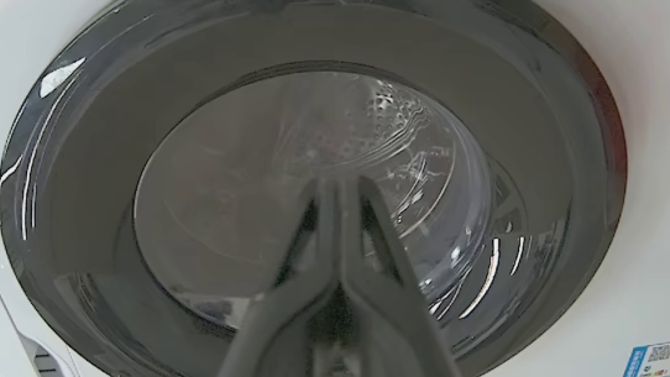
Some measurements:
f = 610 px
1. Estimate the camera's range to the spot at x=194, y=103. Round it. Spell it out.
Forty centimetres.
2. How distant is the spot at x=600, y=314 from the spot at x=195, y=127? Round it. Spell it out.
Forty-five centimetres.
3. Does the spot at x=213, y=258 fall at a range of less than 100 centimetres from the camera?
Yes.
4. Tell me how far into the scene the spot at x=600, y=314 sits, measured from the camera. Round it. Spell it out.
Sixty-four centimetres.
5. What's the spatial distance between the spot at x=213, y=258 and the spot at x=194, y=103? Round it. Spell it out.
Nineteen centimetres.
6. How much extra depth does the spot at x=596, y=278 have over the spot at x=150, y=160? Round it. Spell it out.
Sixteen centimetres.
